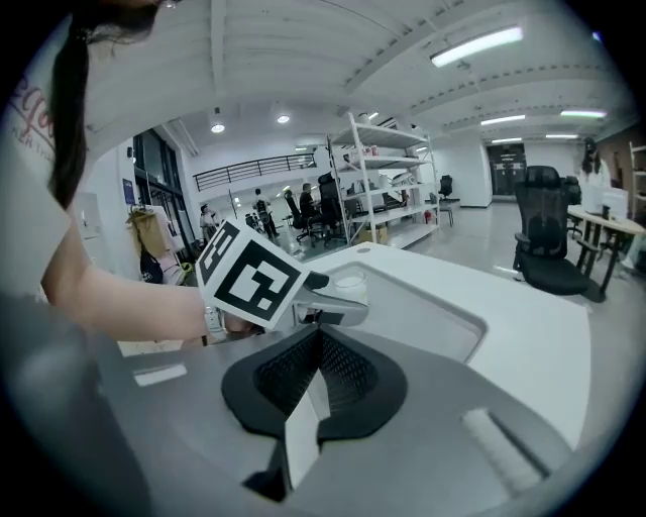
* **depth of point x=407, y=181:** 85 inches
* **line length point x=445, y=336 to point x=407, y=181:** 105 inches
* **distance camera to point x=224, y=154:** 205 inches
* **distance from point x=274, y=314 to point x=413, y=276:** 14 inches
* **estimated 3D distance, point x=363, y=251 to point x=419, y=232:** 96 inches
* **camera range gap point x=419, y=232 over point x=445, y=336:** 89 inches
